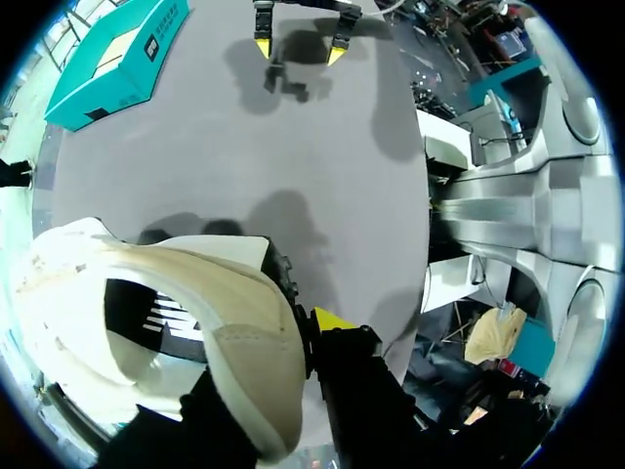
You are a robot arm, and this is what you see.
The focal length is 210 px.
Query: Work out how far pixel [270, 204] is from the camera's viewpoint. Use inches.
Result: 13.6
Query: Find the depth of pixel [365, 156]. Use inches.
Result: 14.7
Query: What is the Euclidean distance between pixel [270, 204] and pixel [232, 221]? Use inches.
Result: 2.8
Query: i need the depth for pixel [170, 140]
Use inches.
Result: 11.6
